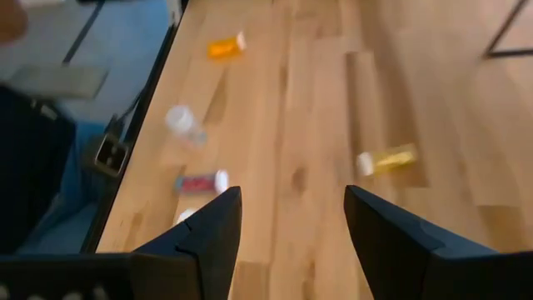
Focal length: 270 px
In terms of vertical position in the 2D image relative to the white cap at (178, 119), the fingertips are further down.
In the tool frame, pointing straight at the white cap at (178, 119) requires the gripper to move down.
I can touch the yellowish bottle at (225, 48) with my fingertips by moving 4 inches to the left, 2 inches up and 16 inches forward.
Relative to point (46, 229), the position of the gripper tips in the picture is higher.
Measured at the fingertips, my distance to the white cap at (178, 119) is 10 inches.
